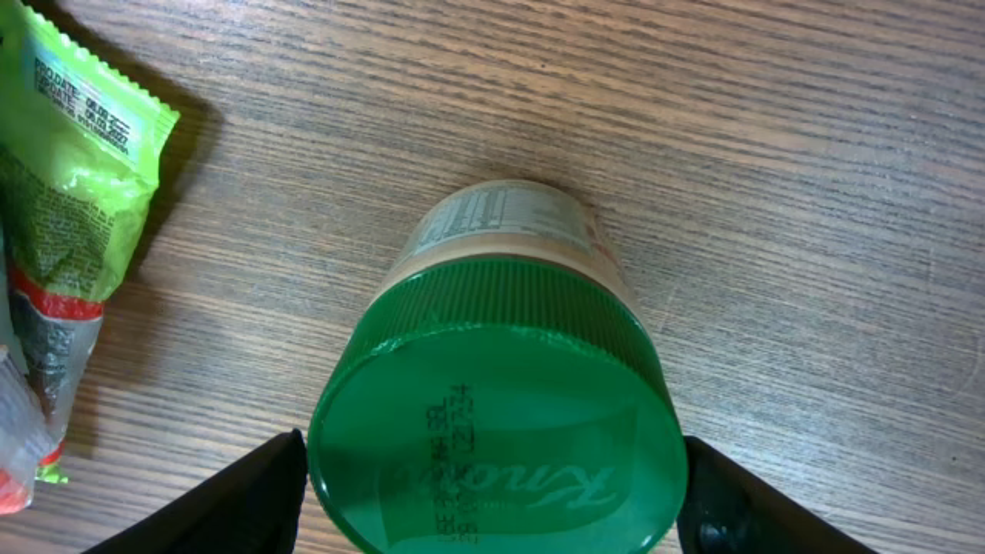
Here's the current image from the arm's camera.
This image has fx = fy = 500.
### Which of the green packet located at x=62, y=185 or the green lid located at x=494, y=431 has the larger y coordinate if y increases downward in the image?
the green lid

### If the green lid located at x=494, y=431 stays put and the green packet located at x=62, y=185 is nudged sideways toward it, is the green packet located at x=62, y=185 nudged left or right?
right

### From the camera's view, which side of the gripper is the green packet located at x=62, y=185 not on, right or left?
right

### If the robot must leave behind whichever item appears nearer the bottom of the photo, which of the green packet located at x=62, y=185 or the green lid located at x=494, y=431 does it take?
the green packet

